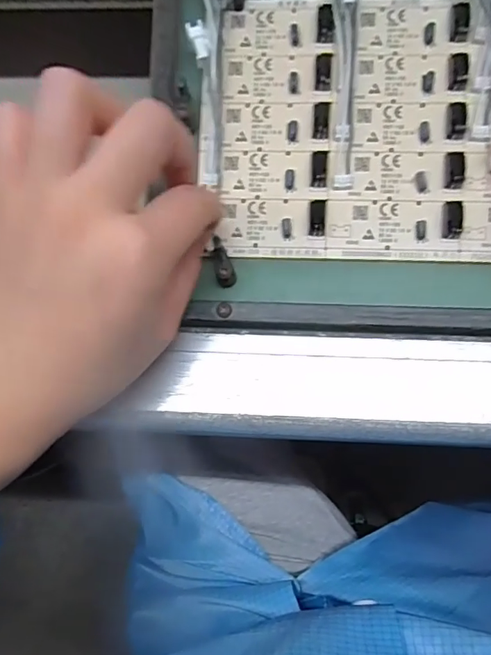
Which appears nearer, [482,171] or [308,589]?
[482,171]

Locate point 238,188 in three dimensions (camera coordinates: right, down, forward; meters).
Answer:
(-0.003, -0.065, 0.264)

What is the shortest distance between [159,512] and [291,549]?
12.7 cm

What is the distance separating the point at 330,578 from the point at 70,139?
36.8cm

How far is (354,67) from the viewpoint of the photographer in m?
0.270

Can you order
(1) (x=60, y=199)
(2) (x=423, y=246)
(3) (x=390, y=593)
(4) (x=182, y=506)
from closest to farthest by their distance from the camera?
(1) (x=60, y=199), (2) (x=423, y=246), (3) (x=390, y=593), (4) (x=182, y=506)

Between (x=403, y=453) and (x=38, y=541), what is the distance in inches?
29.73

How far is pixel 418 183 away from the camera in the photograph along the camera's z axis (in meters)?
0.254

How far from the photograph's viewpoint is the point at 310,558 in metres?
0.413

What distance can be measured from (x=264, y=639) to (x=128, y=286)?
0.220 metres

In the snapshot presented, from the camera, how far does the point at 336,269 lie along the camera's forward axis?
25.1 centimetres

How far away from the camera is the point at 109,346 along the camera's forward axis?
189 millimetres

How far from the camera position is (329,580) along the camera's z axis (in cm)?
38.1

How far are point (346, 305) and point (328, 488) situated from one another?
61.8 cm

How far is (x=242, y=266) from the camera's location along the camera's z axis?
255 mm

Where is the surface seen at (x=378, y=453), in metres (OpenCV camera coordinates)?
(0.218, 0.211, 0.759)

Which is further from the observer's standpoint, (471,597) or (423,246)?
(471,597)

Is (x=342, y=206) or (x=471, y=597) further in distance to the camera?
(x=471, y=597)

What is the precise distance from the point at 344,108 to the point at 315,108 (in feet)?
0.045

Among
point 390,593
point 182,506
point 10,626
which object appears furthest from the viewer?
point 10,626

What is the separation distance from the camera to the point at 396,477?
2.423 feet

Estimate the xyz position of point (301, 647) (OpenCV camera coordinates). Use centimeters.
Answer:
(3.1, 18.0, 24.1)

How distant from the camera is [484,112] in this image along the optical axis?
25.7 centimetres
